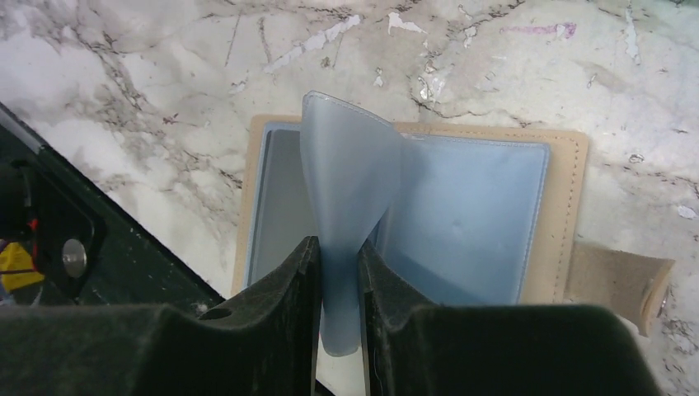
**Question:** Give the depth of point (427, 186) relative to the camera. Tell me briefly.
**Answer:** 0.149 m.

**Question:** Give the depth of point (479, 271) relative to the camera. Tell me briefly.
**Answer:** 0.142 m.

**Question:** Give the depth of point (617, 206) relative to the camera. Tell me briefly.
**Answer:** 0.129 m.

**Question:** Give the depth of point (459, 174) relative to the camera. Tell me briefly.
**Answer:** 0.145 m.

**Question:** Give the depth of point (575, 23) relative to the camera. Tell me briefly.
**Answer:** 0.132 m.

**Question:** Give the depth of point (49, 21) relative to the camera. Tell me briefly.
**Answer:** 0.284 m.

